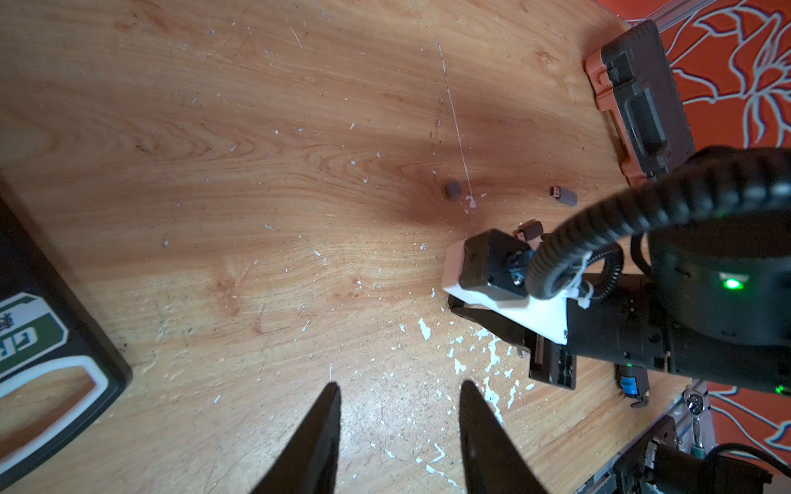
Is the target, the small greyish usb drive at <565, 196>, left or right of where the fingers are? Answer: Horizontally, the small greyish usb drive at <565, 196> is offset from the gripper to the right.
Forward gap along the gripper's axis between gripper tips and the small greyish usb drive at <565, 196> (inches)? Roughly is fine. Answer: The along-axis distance from the fingertips to the small greyish usb drive at <565, 196> works out to 12 inches.
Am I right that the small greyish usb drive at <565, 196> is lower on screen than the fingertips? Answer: No.
